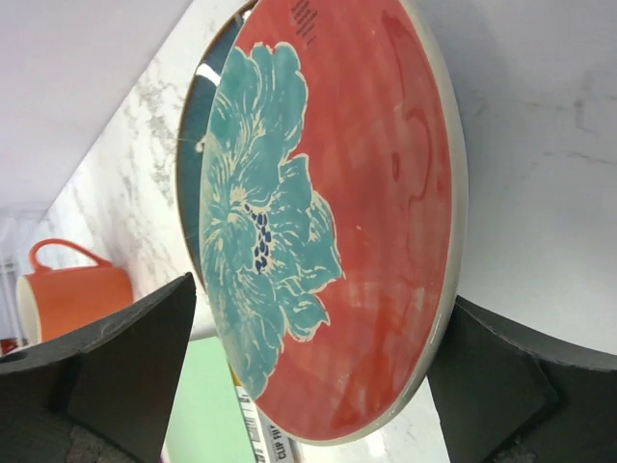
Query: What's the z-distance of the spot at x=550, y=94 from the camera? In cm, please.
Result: 15.5 cm
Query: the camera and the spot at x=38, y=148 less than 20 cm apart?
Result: No
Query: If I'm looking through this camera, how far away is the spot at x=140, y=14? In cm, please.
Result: 30.6 cm
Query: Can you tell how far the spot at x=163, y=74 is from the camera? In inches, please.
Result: 13.8 in
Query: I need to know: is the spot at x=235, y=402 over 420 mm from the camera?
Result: No
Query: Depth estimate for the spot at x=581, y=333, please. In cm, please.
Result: 15.9 cm
